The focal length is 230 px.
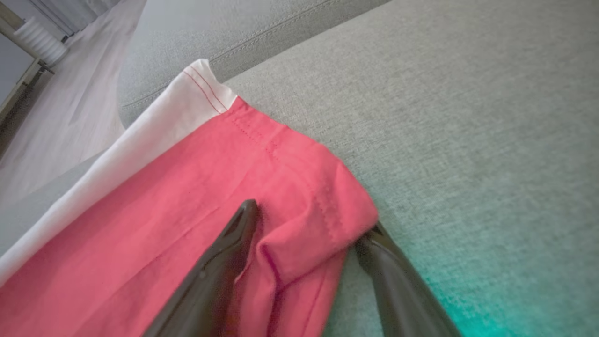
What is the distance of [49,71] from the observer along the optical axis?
2.114m

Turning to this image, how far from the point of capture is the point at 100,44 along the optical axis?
6.037 ft

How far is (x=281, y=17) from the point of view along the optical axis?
297 mm

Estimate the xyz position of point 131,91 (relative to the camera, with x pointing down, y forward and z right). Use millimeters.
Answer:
(-146, 343, -257)

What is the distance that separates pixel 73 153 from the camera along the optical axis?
1.093 metres

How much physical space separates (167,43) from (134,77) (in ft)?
0.238

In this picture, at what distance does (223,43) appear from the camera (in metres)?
0.311

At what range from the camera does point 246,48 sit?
313mm

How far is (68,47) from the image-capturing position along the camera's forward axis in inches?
92.38

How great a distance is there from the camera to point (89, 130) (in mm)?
1136

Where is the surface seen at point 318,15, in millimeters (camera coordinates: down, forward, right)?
(-226, 298, 25)

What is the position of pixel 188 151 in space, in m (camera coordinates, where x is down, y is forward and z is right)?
(-0.024, 0.156, -0.076)

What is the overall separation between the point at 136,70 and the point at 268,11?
21.8cm

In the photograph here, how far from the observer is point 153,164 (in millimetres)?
158
